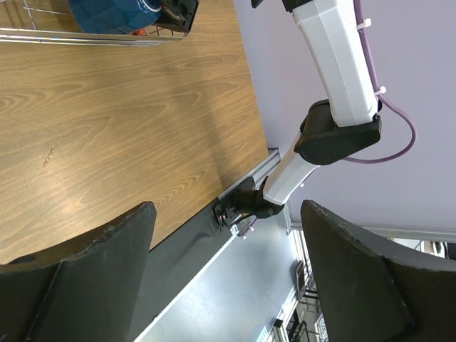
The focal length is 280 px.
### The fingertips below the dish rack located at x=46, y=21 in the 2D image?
yes

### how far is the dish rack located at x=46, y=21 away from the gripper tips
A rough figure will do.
430 mm

